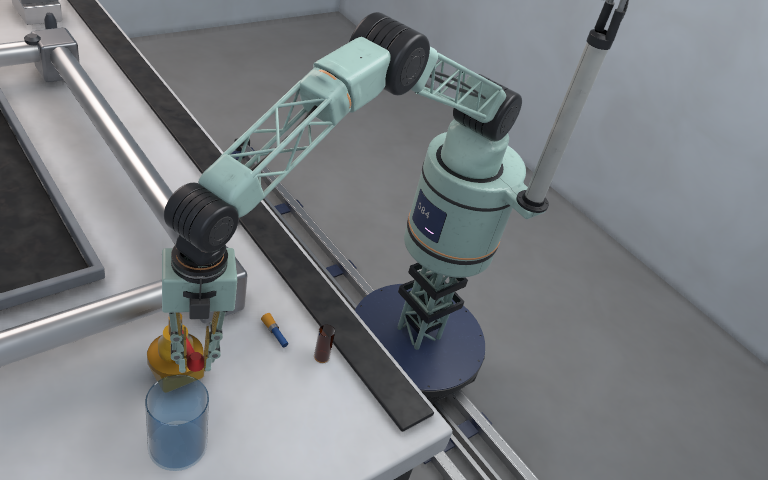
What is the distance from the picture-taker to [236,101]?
12.805 ft

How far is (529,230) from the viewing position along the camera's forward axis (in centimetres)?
354.1

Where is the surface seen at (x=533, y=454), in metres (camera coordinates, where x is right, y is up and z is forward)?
(0.538, -0.772, 2.570)

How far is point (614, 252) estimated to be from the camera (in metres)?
3.538

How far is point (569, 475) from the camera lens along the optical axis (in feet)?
8.311

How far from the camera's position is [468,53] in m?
4.079

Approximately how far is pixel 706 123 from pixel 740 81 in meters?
0.228

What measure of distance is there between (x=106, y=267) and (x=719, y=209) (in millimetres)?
2566

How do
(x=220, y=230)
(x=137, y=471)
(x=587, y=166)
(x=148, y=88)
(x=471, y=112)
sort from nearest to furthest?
1. (x=220, y=230)
2. (x=137, y=471)
3. (x=471, y=112)
4. (x=148, y=88)
5. (x=587, y=166)

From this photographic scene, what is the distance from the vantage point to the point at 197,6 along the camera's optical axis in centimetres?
431.8

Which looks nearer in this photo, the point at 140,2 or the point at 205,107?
the point at 205,107

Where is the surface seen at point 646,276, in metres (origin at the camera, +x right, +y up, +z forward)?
(1.267, -0.176, 3.446)

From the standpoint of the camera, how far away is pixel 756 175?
2942mm

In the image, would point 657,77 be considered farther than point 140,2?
No

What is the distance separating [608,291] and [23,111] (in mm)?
2504

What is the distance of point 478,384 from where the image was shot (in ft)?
9.056

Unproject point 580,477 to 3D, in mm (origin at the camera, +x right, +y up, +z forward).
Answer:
(698, -844, 2536)

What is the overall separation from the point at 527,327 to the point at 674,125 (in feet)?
3.683

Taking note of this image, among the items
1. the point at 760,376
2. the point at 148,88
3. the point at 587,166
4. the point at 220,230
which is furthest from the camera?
the point at 587,166

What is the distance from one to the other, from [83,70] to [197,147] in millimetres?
403

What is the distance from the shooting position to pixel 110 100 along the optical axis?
217.8cm

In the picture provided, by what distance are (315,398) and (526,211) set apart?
0.782 m
